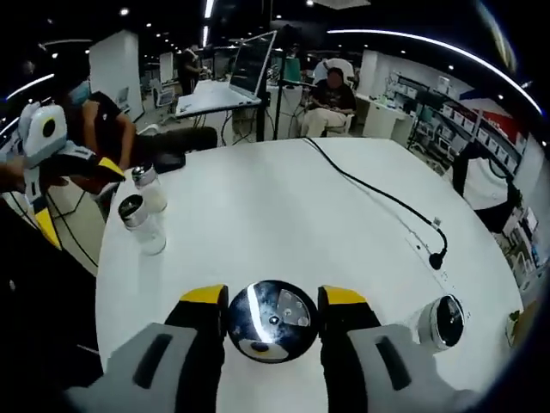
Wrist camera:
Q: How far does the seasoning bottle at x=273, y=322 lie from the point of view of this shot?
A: About 83 millimetres from the camera.
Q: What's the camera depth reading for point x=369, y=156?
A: The camera is 556 millimetres from point x=369, y=156.
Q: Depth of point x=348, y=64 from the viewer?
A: I'd estimate 2312 millimetres.
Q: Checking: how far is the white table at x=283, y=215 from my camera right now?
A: I'd estimate 316 millimetres.
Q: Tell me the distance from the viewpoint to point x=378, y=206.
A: Around 359 millimetres.
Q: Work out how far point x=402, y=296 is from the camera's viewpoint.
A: Its depth is about 204 millimetres.
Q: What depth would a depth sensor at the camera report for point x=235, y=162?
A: Maybe 437 millimetres.
